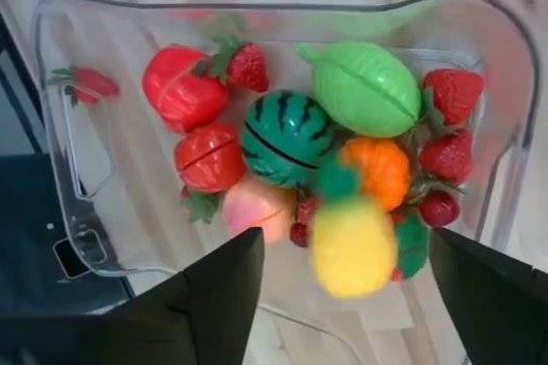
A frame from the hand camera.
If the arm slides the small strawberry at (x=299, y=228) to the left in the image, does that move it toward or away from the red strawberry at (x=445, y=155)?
Away from

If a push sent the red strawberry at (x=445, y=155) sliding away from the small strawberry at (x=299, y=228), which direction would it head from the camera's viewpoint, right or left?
Right

